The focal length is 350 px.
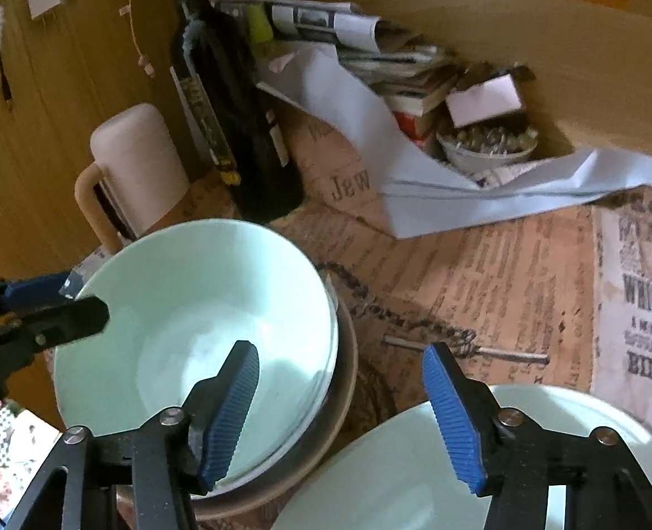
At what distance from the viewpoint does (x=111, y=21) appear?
0.817 feet

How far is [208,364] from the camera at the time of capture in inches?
7.34

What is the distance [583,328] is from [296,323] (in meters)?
0.186

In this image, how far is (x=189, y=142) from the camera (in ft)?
1.243

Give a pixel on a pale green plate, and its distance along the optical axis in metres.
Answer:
(405,528), 0.121 metres

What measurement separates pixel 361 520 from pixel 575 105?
406 mm

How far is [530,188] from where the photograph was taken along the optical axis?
0.276 m

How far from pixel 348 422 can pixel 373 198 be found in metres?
0.187

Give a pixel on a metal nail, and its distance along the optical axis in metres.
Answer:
[512,355], 0.182 metres

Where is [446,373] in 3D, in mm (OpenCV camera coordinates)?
(36, 33, 96)

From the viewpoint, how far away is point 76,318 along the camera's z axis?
0.423 ft

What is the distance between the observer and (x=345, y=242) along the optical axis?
28.7 centimetres

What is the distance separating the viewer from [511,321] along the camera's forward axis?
0.201m

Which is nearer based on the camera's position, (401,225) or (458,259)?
(458,259)

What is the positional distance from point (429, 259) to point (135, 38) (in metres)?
0.381

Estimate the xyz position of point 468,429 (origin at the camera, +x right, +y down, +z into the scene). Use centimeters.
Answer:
(3.4, 4.0, 7.2)

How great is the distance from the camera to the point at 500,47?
0.283 m

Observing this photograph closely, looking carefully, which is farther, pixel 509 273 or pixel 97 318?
pixel 509 273

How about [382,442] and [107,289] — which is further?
[107,289]
